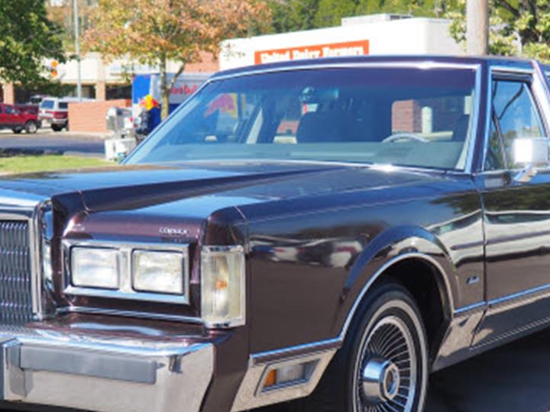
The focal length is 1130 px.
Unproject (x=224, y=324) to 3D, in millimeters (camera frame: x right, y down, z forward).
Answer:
(-173, 411, 3901)

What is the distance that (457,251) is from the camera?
5141 mm

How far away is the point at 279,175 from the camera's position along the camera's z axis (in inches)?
196

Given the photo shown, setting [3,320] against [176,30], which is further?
[176,30]

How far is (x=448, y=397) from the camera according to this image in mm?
6328

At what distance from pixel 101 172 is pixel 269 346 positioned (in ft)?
4.76

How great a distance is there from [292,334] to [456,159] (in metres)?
1.76

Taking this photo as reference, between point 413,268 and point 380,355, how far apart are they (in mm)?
470

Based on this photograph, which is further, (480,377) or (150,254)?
(480,377)

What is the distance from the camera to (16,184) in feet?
14.8

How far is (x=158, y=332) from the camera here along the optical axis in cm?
392

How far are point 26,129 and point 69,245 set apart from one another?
55.3 metres

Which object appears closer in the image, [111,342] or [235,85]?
[111,342]

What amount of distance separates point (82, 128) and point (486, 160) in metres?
56.5

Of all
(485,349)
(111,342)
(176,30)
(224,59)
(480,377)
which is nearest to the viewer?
(111,342)

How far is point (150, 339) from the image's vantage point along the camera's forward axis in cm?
386

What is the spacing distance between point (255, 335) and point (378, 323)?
2.80 ft

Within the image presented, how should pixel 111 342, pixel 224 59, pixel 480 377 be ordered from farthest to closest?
pixel 224 59 → pixel 480 377 → pixel 111 342

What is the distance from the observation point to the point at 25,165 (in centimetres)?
3151

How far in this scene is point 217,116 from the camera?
20.3 ft

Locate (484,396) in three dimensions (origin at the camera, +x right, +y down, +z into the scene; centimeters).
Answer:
(118, 107, 636)

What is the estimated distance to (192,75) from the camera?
42844 millimetres

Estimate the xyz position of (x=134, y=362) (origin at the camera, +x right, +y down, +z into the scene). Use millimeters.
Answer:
(-475, 532, 3803)
